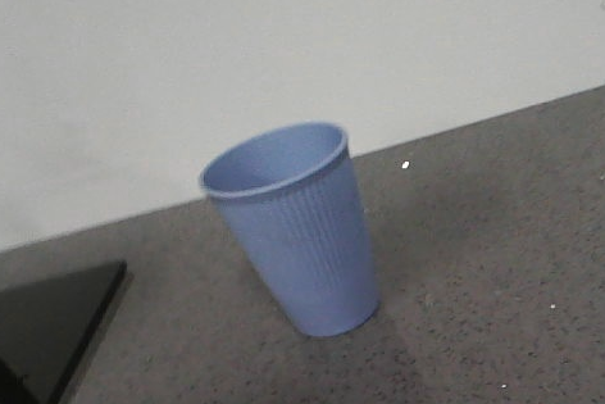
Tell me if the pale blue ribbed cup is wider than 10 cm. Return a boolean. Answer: False
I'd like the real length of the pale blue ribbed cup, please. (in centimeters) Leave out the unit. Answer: 12.0
